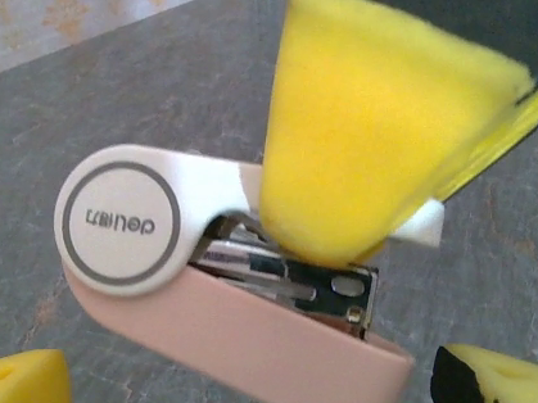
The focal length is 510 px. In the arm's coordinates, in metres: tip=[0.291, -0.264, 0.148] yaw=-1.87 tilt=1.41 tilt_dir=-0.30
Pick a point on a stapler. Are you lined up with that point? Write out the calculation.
Stapler: at (249, 326)
Where the gripper would land if lowered straight down: (249, 372)
Error right in the image ≈ 0.001 m
Error up in the image ≈ -0.003 m
Image right, in the arm's axes = (cos(yaw), sin(yaw)) = (cos(-1.87), sin(-1.87)) = (-0.295, -0.956)
Image up, in the arm's axes = (-sin(yaw), cos(yaw)) = (0.956, -0.295)
Move = error right · image right + error up · image up = 0.001 · (-0.295, -0.956) + (-0.003) · (0.956, -0.295) = (-0.003, 0.000) m
New position = tip + move = (0.291, -0.264) + (-0.003, 0.000) = (0.288, -0.264) m
Length of the move = √((-0.003)² + 0.000²) = 0.003 m
Lined up (within 0.02 m)? 0.003 < 0.02, so yes
